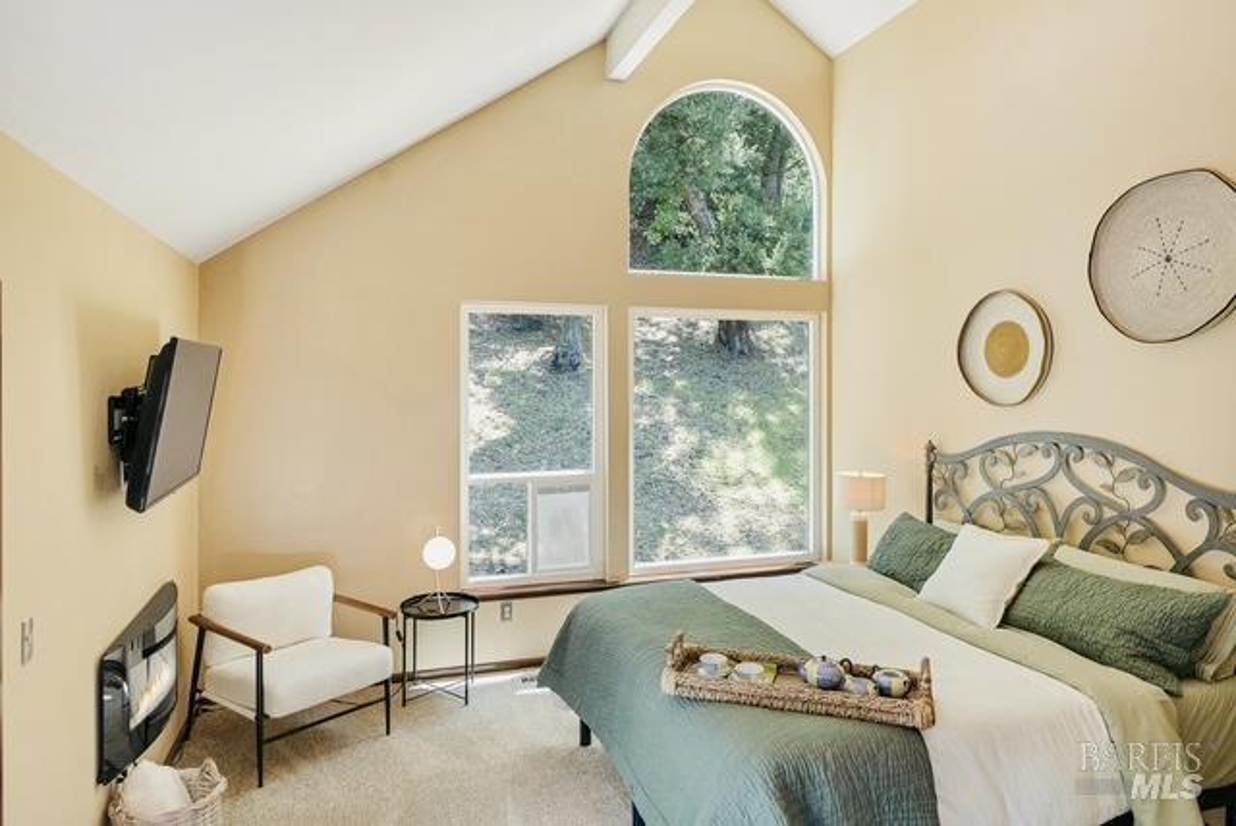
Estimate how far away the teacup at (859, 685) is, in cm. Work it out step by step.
Edges: (842, 685), (878, 692)
True size ≈ 11.2 cm
Size in the image = √((878 - 842)² + (692 - 685)²) = 37 px
Focal length ≈ 740 px
Depth = focal length · true size / size in the image = 740 · 11.2 / 37 = 224.0 cm
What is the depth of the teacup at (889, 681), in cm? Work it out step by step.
Edges: (872, 680), (911, 680)
True size ≈ 11.9 cm
Size in the image = 911 - 872 = 39 px
Depth = focal length · true size / size in the image = 740 · 11.9 / 39 = 225.8 cm
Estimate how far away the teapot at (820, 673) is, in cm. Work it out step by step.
Edges: (798, 673), (848, 673)
True size ≈ 15.4 cm
Size in the image = 848 - 798 = 50 px
Depth = focal length · true size / size in the image = 740 · 15.4 / 50 = 227.9 cm
